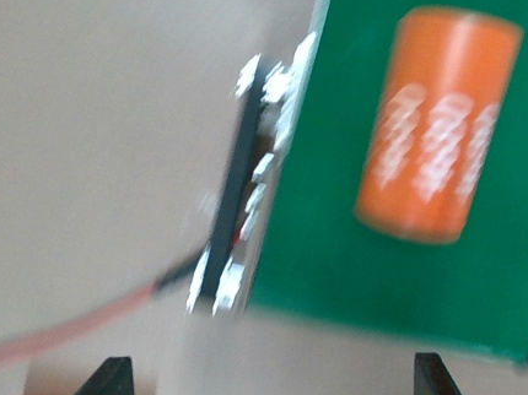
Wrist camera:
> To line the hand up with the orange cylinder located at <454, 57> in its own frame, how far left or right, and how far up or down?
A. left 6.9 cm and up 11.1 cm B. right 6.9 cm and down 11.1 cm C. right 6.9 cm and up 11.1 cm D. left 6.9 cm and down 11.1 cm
C. right 6.9 cm and up 11.1 cm
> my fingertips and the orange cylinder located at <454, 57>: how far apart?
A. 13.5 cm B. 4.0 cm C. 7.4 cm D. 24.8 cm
A. 13.5 cm
